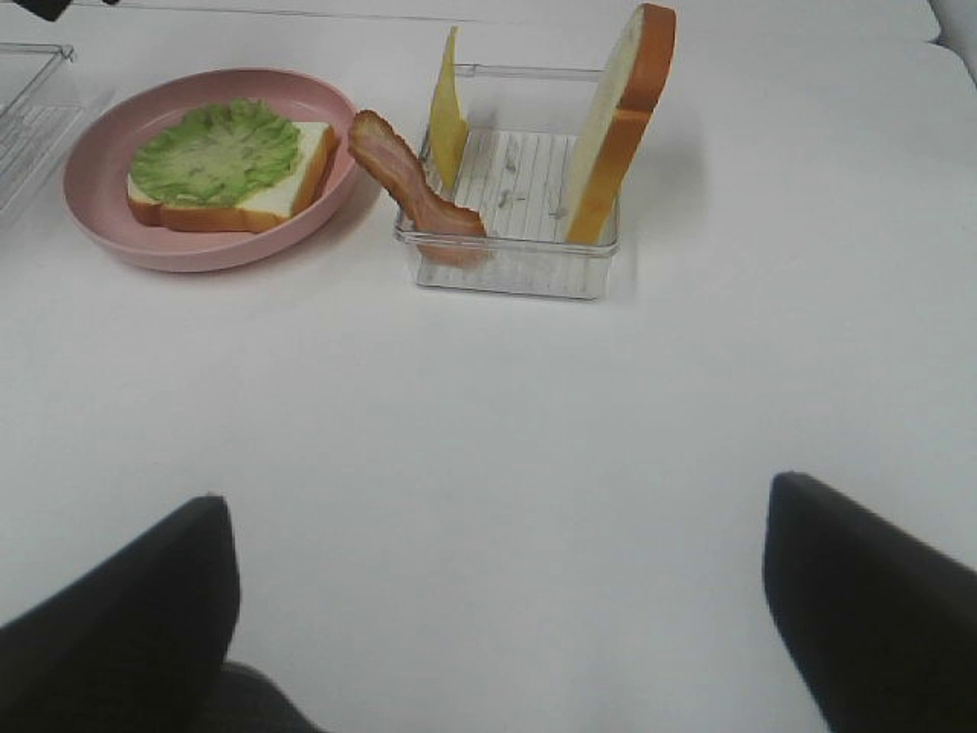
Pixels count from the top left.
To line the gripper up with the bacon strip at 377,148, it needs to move six centimetres to the left.
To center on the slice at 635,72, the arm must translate right.
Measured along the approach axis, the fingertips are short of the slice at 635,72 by thirty-two centimetres.
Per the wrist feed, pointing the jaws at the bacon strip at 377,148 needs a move up.
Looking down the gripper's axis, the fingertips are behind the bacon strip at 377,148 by thirty-five centimetres.
